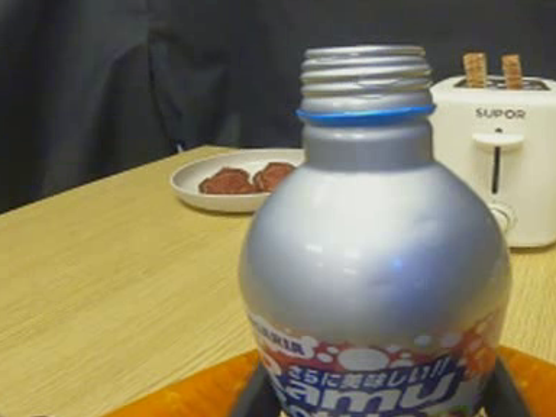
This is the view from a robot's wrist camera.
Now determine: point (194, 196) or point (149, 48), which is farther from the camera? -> Point (149, 48)
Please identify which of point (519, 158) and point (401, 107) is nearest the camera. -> Point (401, 107)
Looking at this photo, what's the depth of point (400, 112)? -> 92 millimetres
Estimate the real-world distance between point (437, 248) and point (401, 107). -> 34 millimetres
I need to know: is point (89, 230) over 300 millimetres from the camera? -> Yep
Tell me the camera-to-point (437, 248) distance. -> 91 millimetres
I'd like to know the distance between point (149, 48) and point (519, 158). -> 859 millimetres
